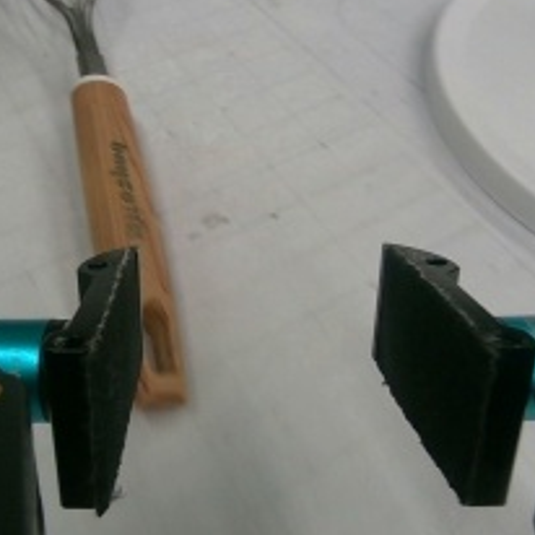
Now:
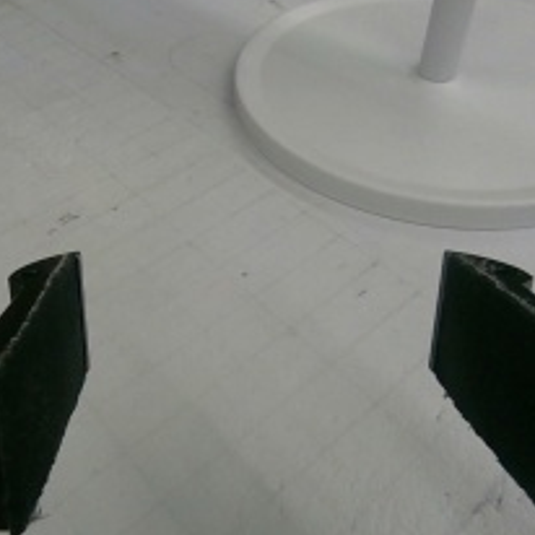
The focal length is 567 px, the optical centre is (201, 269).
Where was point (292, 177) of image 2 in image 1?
[504, 208]
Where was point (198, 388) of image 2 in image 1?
[387, 508]
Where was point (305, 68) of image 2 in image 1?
[526, 53]
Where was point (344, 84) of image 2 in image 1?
out of view
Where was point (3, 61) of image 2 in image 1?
out of view
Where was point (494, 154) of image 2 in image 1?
out of view
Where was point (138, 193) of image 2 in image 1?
[304, 198]
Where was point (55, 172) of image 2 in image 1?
[198, 151]
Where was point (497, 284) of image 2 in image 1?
on the gripper
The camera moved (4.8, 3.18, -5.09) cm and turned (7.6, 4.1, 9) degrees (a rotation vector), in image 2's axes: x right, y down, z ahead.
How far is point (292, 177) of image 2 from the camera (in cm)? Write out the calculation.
Same point in image 1: (504, 208)
Lens distortion: small
Corrected for the turn = (504, 208) rotated by (-7.6, -4.1, -9) degrees = (444, 242)
Shift in x = 444 - 292 = 152 px
Pixels from centre = 444 - 201 = 243 px
Depth = (focal length * move right - pixels from centre * move ahead) / shift = (567 * 4.8 - 243 * (-5.09)) / 152 = (2721.6 - (-1236.87)) / 152 = 3958.47 / 152 = 26.0 cm
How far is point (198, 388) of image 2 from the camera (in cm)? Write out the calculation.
Same point in image 1: (387, 508)
Lens distortion: small
Corrected for the turn = (387, 508) rotated by (-7.6, -4.1, -9) degrees = (396, 564)
Shift in x = 396 - 198 = 198 px
Pixels from centre = 396 - 201 = 195 px
Depth = (focal length * move right - pixels from centre * move ahead) / shift = (567 * 4.8 - 195 * (-5.09)) / 198 = (2721.6 - (-992.55)) / 198 = 3714.15 / 198 = 18.8 cm
